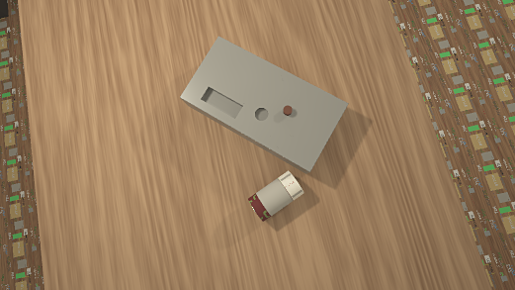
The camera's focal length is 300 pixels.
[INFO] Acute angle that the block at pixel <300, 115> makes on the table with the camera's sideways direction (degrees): 30°
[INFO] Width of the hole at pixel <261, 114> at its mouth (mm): 16 mm
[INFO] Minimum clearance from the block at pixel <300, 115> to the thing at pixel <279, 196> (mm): 9 mm
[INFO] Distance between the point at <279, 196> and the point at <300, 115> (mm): 99 mm
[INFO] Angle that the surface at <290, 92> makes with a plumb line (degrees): 90°
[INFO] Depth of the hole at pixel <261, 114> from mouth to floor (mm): 6 mm
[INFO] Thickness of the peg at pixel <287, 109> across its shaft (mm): 11 mm
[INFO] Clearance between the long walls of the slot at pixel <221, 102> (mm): 19 mm
